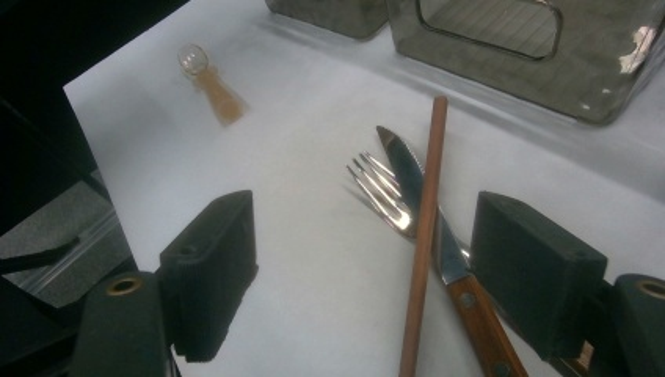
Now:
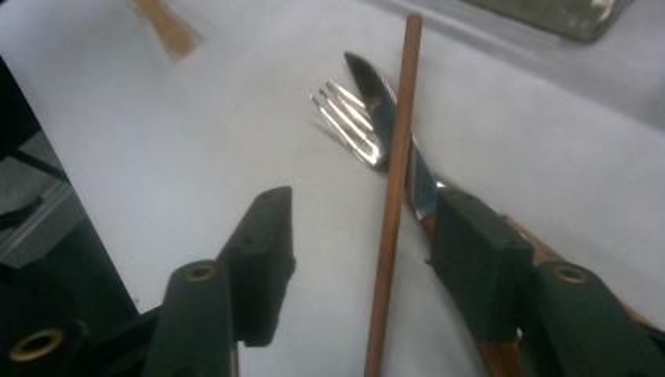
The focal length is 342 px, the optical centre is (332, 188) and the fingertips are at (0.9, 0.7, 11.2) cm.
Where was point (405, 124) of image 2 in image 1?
[432, 193]
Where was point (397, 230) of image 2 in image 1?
[425, 285]
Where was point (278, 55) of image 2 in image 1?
[316, 126]
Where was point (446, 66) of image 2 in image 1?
[470, 141]
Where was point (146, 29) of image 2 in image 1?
[201, 97]
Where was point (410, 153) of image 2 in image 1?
[436, 220]
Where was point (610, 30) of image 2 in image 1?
[623, 115]
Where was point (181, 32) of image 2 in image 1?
[231, 102]
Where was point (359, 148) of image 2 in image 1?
[390, 214]
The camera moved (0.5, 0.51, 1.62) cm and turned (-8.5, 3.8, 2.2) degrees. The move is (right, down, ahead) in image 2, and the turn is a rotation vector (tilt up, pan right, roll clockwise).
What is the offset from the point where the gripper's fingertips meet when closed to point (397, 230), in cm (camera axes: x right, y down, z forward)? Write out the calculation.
Match in image 1: (425, 285)
Lens distortion: small
With the camera's turn undone = (425, 285) rotated by (8.5, -3.8, -2.2) degrees = (401, 228)
Disparity in x = 401 − 397 = 4 px, too small to triangulate
Estimated depth ≈ 14.0 cm
Right of the camera = (x − centre x) × depth / focal length = (397 − 332) × 14.0 / 342 = 2.7 cm
Down from the camera = (y − centre y) × depth / focal length = (230 − 188) × 14.0 / 342 = 1.7 cm
From the fingertips = (right, down, depth) − fingertips = (2.7, 1.7, 14.0) − (0.9, 0.7, 11.2) = (1.8, 1.0, 2.8) cm
If I closed now, would that point be between the fingertips? no
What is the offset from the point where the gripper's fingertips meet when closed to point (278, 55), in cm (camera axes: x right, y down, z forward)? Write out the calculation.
Match in image 1: (316, 126)
Lens distortion: small
With the camera's turn undone = (316, 126) rotated by (8.5, -3.8, -2.2) degrees = (289, 72)
Disparity in y = 72 − 55 = 17 px
Pixels from centre = 72 − 188 = -116 px
Depth = (focal length × move down − pixels from centre × move ahead) / disparity = (342 × 0.51 − (-116) × 1.62) / 17 = (174.42 − (-187.92)) / 17 = 362.34 / 17 = 21.3 cm
Right of the camera = (x − centre x) × depth / focal length = (278 − 332) × 21.3 / 342 = -3.4 cm
Down from the camera = (y − centre y) × depth / focal length = (55 − 188) × 21.3 / 342 = -8.3 cm
From the fingertips = (right, down, depth) − fingertips = (-3.4, -8.3, 21.3) − (0.9, 0.7, 11.2) = (-4.3, -9.0, 10.1) cm
If I closed now, would that point be between the fingertips? no
